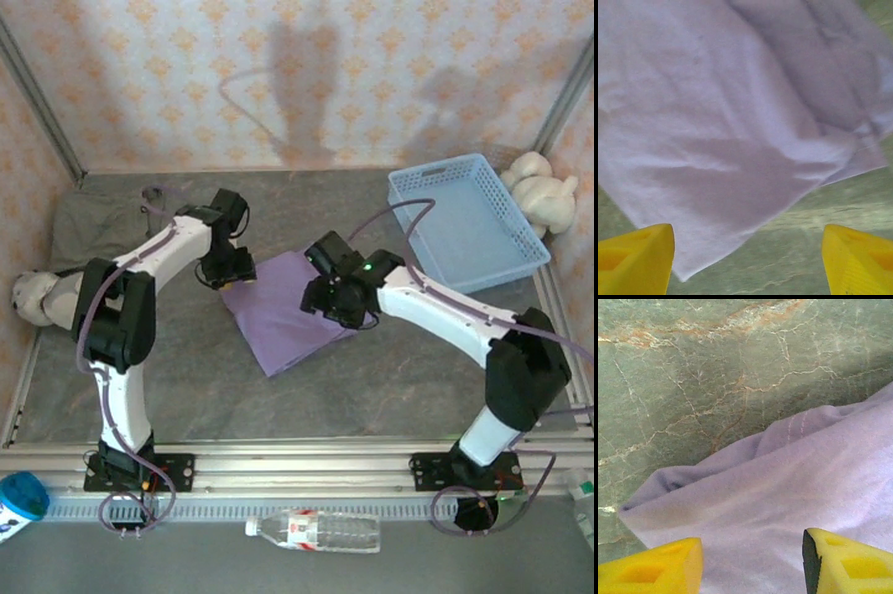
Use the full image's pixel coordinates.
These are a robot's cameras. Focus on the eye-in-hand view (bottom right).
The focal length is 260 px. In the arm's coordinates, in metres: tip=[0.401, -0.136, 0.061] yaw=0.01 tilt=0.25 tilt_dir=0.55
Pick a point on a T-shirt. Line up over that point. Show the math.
T-shirt: pixel (837, 485)
Where the gripper would land: (741, 507)
Offset right in the picture ≈ 0.045 m
Offset up in the picture ≈ 0.007 m
Picture right, in the arm's axes = (cos(yaw), sin(yaw)) = (cos(0.01), sin(0.01)) = (1.000, 0.010)
Picture up, in the arm's axes = (-sin(yaw), cos(yaw)) = (-0.010, 1.000)
Move = offset right × picture right + offset up × picture up = 0.045 × (1.000, 0.010) + 0.007 × (-0.010, 1.000) = (0.045, 0.007) m
Goal = tip + move = (0.401, -0.136) + (0.045, 0.007) = (0.446, -0.129) m
Distance to move = √(0.045² + 0.007²) = 0.046 m
Lined up before the move (within 0.02 m)? 0.046 ≥ 0.02, so no
